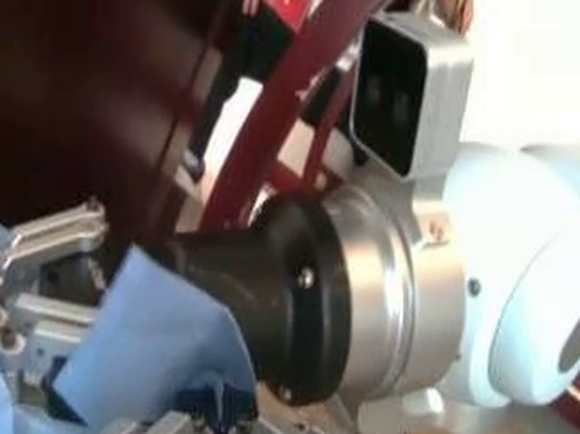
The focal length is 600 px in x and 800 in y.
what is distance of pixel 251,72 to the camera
2.01 metres
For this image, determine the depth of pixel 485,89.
2.79 metres
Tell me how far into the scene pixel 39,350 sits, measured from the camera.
0.21 metres
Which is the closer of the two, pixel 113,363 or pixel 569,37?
Pixel 113,363
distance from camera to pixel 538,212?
0.29 metres
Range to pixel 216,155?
2.02 metres
